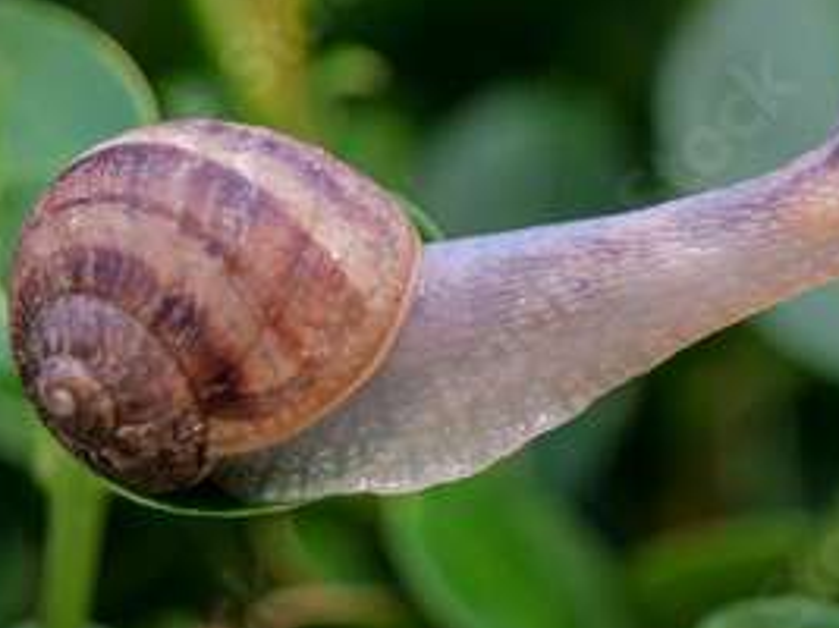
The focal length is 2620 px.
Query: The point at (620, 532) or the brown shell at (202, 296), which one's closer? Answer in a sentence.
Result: Measured from the camera, the closer of the brown shell at (202, 296) and the point at (620, 532) is the brown shell at (202, 296).
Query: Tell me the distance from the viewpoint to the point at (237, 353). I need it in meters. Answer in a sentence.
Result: From the viewpoint of this photo, the point at (237, 353) is 0.170 meters away.
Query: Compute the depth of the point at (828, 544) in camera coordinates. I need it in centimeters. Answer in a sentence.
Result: The depth of the point at (828, 544) is 19.8 centimeters.
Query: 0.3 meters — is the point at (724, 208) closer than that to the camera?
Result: yes
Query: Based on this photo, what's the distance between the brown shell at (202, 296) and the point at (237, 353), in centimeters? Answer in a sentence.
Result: From the brown shell at (202, 296) to the point at (237, 353) it is 0.4 centimeters.
